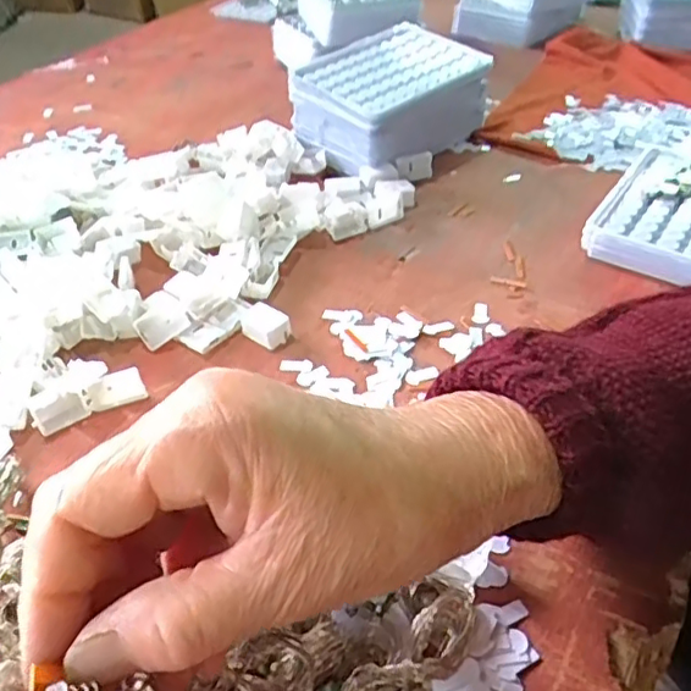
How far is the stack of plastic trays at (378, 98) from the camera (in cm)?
53.7
